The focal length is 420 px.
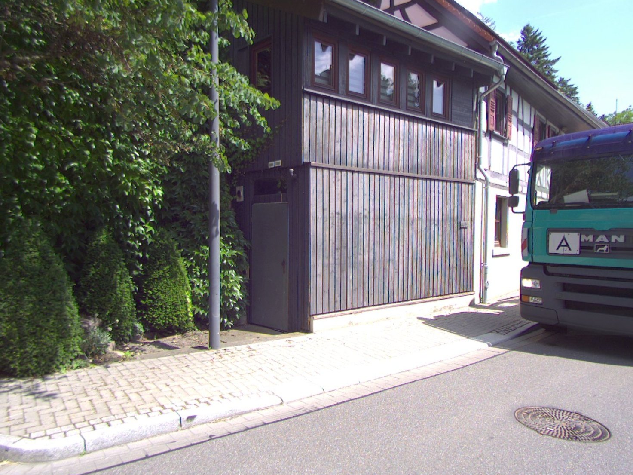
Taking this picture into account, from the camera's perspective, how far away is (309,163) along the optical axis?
21.0 ft

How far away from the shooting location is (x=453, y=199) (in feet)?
28.7

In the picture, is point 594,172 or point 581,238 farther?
point 594,172

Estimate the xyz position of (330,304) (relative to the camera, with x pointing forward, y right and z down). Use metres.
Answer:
(6.82, 0.22, 1.04)

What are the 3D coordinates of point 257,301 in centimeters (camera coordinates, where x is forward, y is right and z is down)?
(725, -102, 106)

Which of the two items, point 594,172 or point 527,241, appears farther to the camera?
point 594,172

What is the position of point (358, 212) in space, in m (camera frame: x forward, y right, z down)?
(7.17, 0.70, -0.39)

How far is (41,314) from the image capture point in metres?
4.20

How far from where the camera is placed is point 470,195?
9112 millimetres

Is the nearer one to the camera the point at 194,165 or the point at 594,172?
the point at 194,165

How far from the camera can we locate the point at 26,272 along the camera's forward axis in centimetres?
420

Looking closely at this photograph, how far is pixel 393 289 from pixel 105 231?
4.95 meters

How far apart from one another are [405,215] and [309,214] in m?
2.25

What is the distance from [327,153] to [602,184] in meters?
4.70

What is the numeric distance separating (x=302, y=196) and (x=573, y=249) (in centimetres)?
407

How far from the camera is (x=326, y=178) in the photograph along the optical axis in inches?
262

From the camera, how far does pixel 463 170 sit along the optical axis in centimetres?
920

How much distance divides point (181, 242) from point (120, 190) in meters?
1.21

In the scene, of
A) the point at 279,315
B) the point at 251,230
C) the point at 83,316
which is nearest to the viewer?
the point at 83,316

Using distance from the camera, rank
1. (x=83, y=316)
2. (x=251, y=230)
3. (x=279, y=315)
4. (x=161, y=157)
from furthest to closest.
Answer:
(x=251, y=230)
(x=279, y=315)
(x=161, y=157)
(x=83, y=316)

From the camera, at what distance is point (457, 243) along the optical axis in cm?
893

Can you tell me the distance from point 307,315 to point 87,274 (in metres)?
3.17

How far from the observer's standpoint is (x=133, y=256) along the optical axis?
6.81m
